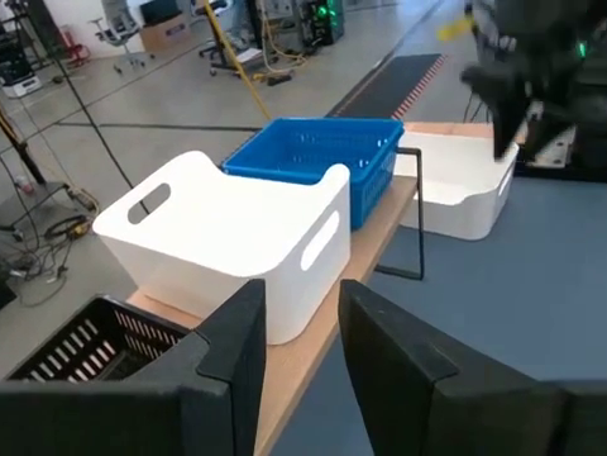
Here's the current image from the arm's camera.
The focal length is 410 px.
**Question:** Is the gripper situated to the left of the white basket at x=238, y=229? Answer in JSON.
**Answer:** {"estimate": false}

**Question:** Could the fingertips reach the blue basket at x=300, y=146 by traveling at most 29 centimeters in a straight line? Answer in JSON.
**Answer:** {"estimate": false}

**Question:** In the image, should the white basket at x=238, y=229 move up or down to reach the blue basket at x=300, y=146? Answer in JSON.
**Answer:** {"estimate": "up"}

